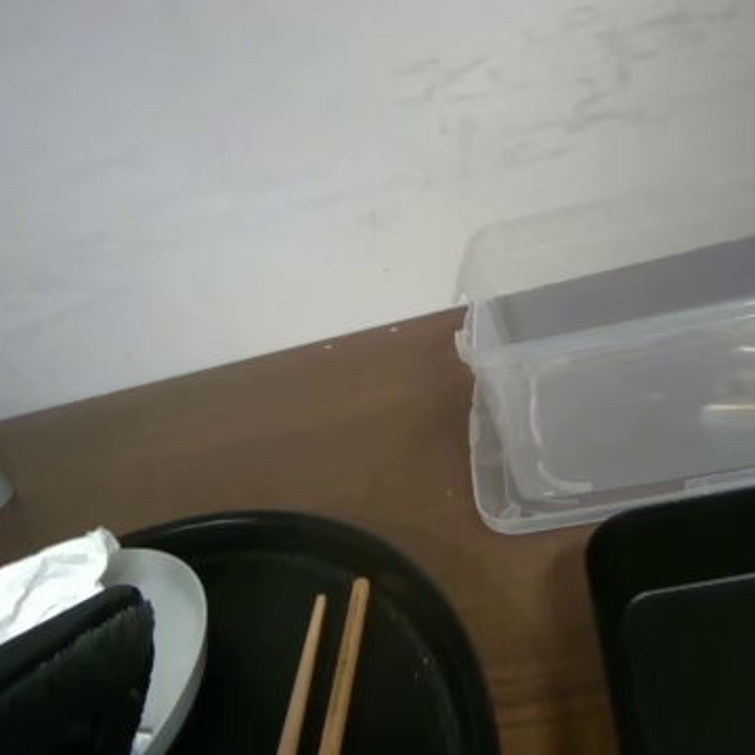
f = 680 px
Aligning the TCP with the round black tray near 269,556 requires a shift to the left.
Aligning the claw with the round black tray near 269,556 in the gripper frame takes 0.114 m to the left and 0.179 m down.
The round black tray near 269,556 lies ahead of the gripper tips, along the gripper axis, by 0.231 m.
